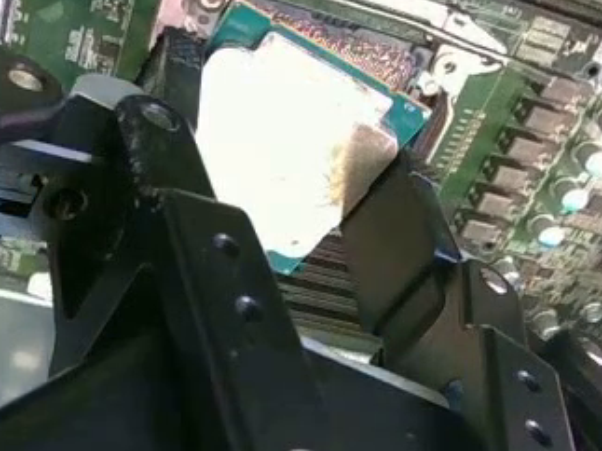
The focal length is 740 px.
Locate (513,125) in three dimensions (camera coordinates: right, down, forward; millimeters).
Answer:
(64, -30, 228)

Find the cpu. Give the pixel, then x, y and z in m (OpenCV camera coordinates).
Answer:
[287,146], at (-0.003, -0.015, 0.144)

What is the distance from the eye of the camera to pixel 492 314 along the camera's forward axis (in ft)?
0.38

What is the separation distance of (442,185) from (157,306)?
167 millimetres

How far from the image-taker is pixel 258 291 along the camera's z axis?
0.08 metres

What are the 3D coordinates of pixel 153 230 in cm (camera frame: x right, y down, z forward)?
(-1.7, 0.1, 8.7)

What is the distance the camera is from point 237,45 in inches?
5.21

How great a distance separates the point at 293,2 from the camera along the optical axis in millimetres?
196

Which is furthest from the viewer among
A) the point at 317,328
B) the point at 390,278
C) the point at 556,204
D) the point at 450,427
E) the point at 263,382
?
the point at 317,328

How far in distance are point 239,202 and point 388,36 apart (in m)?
0.08

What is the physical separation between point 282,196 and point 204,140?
2.1 centimetres

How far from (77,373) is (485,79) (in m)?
0.18

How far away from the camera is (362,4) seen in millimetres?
200

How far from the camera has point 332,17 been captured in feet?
0.66

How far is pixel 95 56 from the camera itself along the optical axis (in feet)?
0.66

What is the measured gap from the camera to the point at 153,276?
85 millimetres

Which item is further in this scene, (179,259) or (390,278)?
(390,278)
